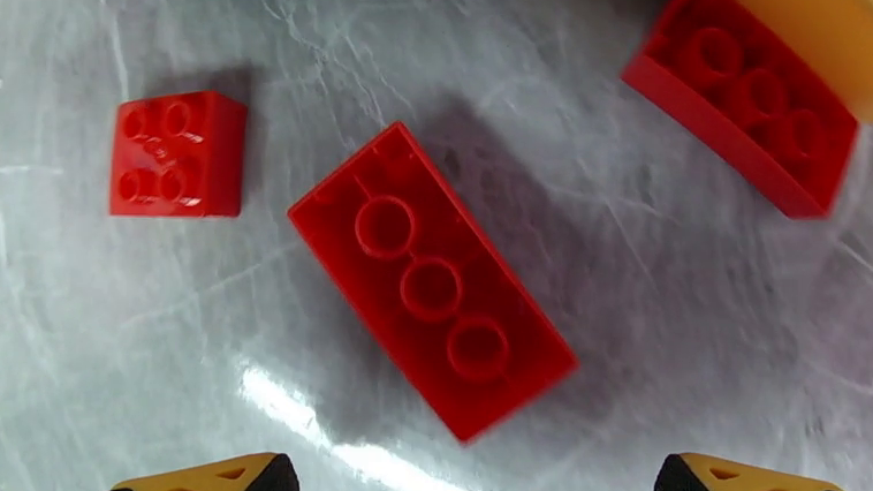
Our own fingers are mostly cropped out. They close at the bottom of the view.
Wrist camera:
Question: How far is it, along the gripper's heading, from the fingertips to the small red square brick? I need it in millimetres. Spell it out.
Answer: forty-four millimetres

Question: alignment move for the small red square brick? I need it in millimetres. Spell it out.
Answer: seventy-six millimetres to the left / fifty-seven millimetres up

